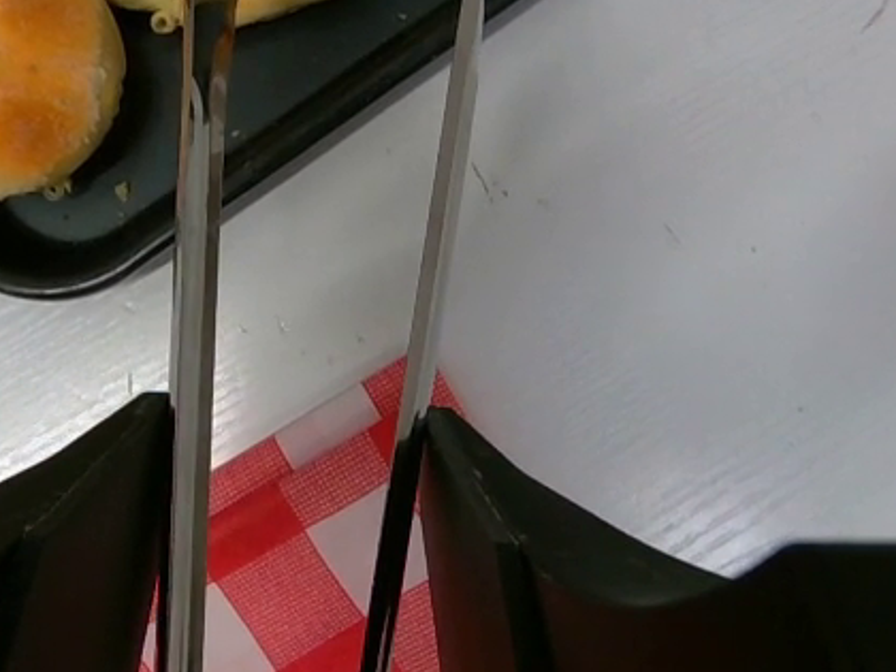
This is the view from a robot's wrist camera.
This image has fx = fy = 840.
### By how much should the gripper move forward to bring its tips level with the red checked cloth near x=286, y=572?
Approximately 1.0 cm

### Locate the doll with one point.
I don't see any doll in this image.

